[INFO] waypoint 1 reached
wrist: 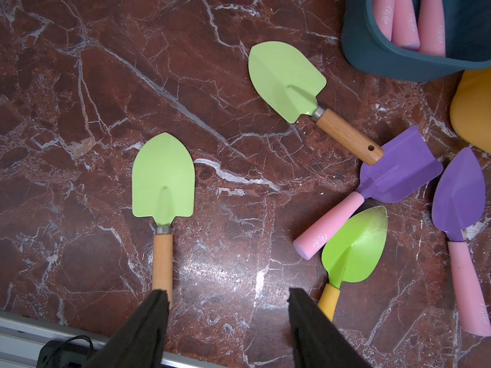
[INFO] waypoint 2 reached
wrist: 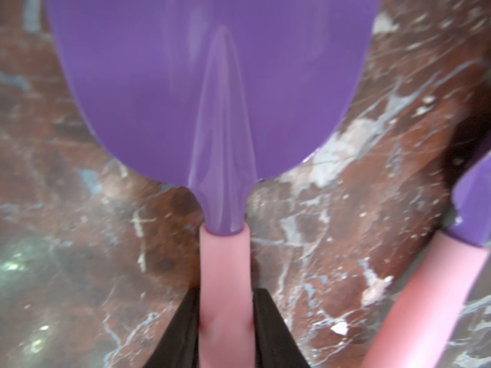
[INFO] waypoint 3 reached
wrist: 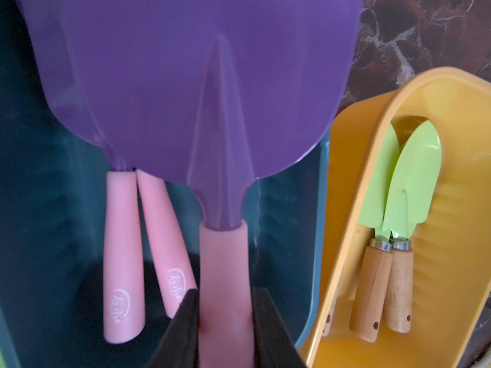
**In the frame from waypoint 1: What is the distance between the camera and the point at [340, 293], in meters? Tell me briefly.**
The point at [340, 293] is at a depth of 0.290 m.

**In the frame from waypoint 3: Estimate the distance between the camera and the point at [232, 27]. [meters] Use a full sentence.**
The photo places the point at [232, 27] at a depth of 0.057 m.

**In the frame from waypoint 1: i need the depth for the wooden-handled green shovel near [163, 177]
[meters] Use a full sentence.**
The camera sees the wooden-handled green shovel near [163, 177] at a depth of 0.246 m.

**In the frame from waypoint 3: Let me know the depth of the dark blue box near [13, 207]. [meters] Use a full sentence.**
The depth of the dark blue box near [13, 207] is 0.088 m.

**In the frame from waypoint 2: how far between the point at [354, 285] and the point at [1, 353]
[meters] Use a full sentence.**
A string stretched from the point at [354, 285] to the point at [1, 353] would measure 0.175 m.

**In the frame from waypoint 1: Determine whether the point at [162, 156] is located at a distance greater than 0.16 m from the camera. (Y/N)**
Y

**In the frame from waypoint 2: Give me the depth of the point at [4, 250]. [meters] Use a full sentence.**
From the lens, the point at [4, 250] is about 0.064 m away.

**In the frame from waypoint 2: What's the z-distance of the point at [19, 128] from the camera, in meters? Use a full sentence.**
Measured from the camera, the point at [19, 128] is 0.051 m away.

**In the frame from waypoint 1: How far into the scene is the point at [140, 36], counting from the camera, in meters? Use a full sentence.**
Along the camera's viewing axis, the point at [140, 36] is 0.238 m out.

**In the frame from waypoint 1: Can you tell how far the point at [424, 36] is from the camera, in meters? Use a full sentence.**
The camera sees the point at [424, 36] at a depth of 0.254 m.

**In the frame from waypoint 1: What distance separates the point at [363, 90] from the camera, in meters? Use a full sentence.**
The distance from the camera to the point at [363, 90] comes out to 0.281 m.

